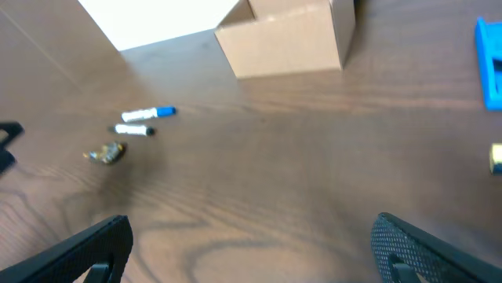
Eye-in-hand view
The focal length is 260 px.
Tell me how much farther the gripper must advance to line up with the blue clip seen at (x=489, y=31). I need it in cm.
23.5
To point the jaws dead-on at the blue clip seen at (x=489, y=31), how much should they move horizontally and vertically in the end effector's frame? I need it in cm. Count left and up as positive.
[-26.4, 6.5]
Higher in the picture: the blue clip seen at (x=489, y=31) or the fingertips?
the blue clip seen at (x=489, y=31)
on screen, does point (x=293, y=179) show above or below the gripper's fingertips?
above
